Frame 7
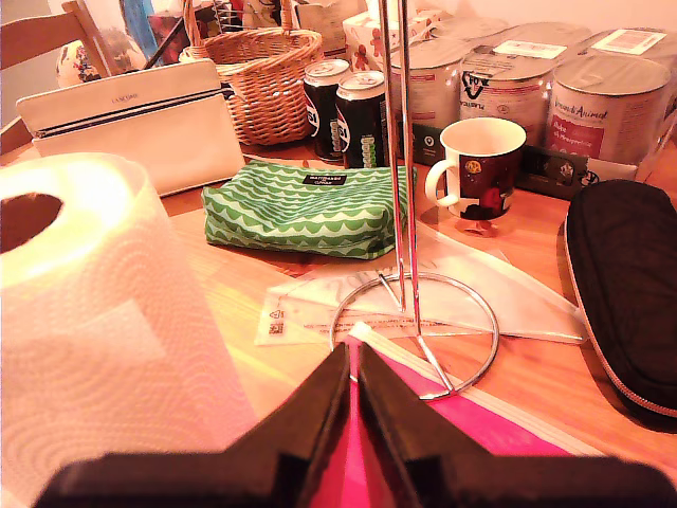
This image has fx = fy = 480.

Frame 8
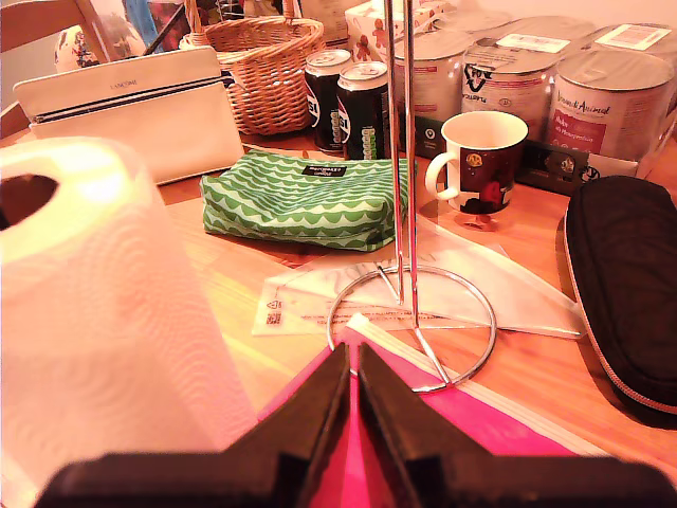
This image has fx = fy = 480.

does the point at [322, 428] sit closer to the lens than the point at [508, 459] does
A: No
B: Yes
A
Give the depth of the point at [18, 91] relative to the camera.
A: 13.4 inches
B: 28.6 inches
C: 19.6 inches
C
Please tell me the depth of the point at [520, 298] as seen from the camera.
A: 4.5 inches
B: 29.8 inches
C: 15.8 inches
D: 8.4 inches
C
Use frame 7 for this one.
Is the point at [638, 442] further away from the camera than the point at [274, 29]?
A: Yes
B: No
B
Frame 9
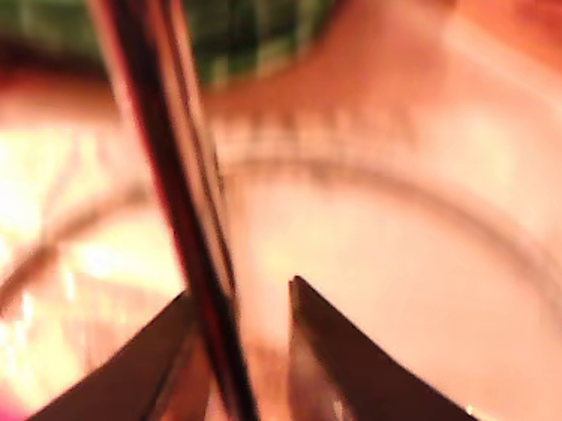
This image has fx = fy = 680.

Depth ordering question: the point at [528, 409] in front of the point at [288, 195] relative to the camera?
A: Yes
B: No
A
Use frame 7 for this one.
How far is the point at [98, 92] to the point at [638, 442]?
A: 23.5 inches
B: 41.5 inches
A
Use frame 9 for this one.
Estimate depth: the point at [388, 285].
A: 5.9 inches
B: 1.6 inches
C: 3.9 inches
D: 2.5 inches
A
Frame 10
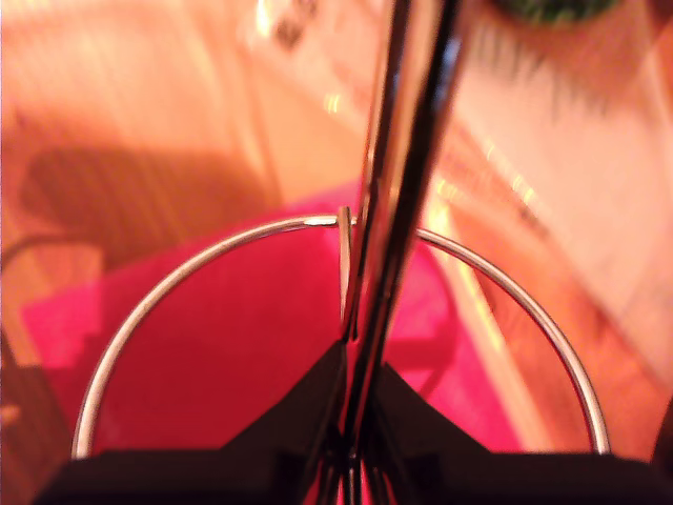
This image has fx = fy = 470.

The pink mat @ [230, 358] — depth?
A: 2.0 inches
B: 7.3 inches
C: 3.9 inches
B
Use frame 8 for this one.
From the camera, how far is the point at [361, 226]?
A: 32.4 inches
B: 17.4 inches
B
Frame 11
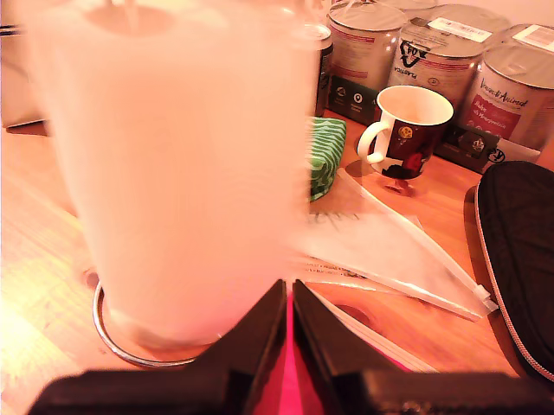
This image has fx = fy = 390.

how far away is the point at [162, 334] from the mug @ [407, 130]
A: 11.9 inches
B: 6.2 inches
A
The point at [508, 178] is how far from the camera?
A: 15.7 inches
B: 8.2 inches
A
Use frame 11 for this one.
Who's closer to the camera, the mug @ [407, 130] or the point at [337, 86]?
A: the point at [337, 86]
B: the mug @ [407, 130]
B
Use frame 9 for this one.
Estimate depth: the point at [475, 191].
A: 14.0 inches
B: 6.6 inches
B
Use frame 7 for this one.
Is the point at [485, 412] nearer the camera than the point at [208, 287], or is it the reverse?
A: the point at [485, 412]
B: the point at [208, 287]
A
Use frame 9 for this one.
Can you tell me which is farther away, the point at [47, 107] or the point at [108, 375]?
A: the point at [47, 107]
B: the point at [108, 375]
A
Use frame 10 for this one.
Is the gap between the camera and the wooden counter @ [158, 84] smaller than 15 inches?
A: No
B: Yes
B
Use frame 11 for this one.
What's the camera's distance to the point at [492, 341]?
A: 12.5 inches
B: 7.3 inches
A
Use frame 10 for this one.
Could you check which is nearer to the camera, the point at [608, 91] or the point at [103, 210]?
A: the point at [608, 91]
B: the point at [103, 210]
B
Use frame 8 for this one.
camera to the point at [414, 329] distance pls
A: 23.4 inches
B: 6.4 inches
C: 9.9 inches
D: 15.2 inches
D
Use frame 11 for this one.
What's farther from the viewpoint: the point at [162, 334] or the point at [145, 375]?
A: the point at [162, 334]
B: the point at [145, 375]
A
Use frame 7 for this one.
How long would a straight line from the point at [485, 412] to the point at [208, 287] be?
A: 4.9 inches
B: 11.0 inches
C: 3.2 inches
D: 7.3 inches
B
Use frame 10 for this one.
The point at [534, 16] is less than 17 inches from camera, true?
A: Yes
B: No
A
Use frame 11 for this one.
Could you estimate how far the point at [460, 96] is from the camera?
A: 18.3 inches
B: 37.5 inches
A
